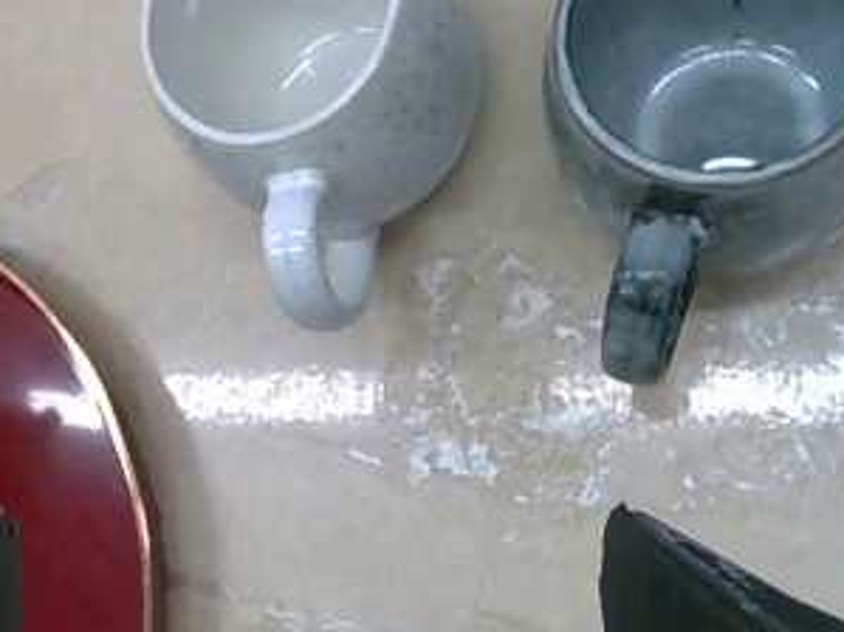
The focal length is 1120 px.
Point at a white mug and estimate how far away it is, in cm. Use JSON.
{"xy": [309, 38], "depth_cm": 37.8}
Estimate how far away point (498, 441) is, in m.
0.36
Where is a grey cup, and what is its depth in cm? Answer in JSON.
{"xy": [735, 66], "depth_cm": 33.1}
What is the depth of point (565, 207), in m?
0.36
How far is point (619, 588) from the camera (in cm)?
13.9
